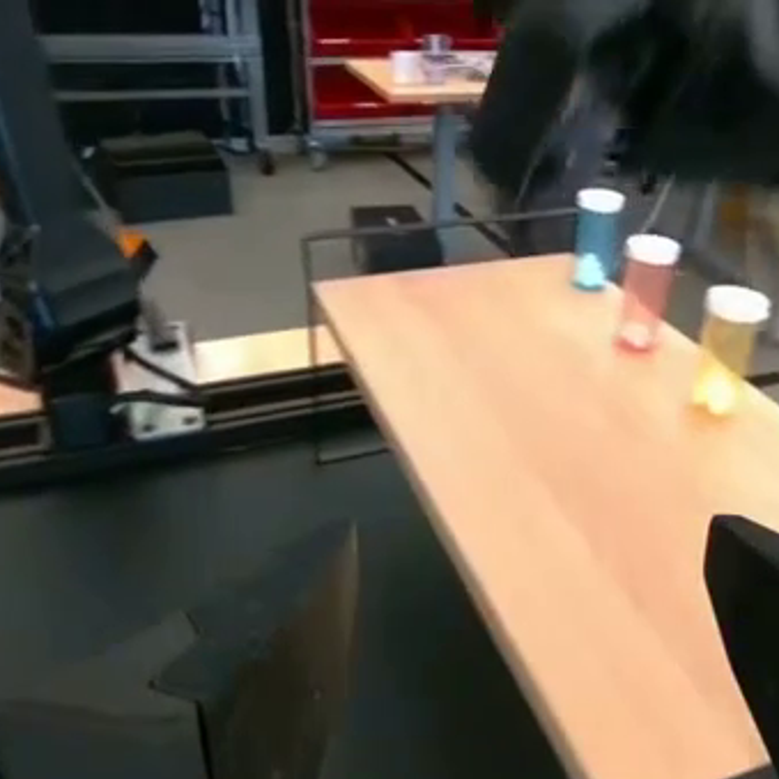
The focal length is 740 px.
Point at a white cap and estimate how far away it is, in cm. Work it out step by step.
Position in the image: (738, 306)
Opposite edges: (706, 304), (770, 304)
Span in pixels = 770 − 706 = 64 px
True span ≈ 2.9 cm
Distance from the camera = focal length × true span / span in pixels = 740 × 2.9 / 64 = 33.5 cm
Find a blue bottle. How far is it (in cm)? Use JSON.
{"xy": [596, 276], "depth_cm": 49.7}
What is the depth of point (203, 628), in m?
0.069
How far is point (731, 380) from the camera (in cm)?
36.7
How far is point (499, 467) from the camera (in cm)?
33.1
